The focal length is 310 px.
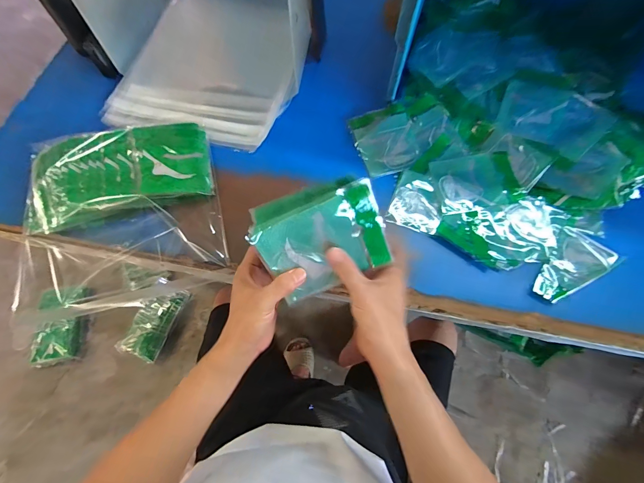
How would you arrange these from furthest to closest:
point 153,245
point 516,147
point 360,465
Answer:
point 516,147 → point 153,245 → point 360,465

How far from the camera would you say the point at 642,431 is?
1.03 m

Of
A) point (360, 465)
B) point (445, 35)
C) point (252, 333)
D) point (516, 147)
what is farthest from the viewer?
point (445, 35)

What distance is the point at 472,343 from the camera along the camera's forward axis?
43.98 inches

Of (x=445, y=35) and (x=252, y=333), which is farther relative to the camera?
(x=445, y=35)

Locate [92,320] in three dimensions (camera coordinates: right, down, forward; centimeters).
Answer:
(-87.0, 30.0, 118.3)

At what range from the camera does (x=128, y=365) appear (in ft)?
3.70

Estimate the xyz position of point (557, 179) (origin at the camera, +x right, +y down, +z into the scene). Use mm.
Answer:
(401, -105, 531)

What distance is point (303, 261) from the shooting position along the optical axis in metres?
0.36

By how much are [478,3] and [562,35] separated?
17.8 cm

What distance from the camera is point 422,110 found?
1.895 ft

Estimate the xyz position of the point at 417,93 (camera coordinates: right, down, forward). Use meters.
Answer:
(0.180, -0.277, 0.586)

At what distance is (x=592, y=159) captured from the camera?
1.702 feet

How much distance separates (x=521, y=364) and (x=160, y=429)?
123.6 cm

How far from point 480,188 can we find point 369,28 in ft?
1.47

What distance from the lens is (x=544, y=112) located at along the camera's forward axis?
0.55 m

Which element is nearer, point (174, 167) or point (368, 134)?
point (174, 167)

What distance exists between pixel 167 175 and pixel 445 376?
65.0 cm

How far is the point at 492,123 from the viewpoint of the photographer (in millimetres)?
565

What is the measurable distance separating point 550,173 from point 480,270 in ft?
0.74

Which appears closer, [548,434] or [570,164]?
[570,164]

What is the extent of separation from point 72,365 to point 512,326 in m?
1.42

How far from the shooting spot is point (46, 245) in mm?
510
